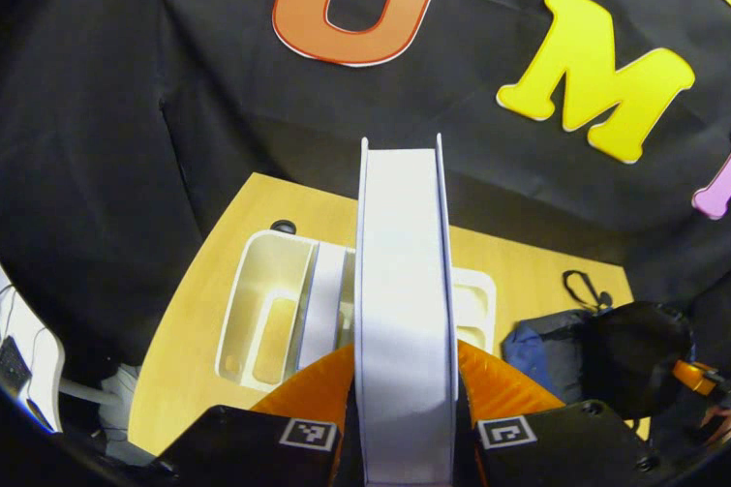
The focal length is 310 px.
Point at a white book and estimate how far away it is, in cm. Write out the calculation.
Location: (406, 327)
Endpoints: (354, 314), (451, 312)
Size in pixels = sqrt((451 - 354)^2 + (314 - 312)^2) = 97 px
Actual size ≈ 3.4 cm
Depth = focal length * actual size / size in pixels = 310 * 3.4 / 97 = 10.9 cm
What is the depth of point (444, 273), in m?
0.109
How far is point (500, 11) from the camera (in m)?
0.364
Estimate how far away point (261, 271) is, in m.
0.398
